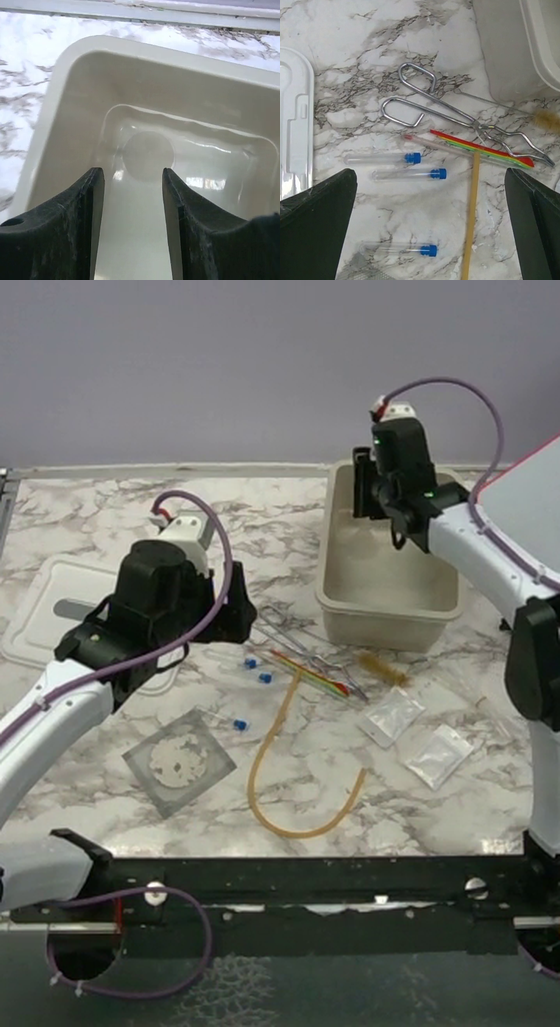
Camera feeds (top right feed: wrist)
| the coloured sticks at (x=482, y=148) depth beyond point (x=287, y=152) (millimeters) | 49 |
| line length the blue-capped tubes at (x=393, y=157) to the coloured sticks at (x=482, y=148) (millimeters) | 111 |
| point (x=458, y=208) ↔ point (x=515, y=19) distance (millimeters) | 215 |
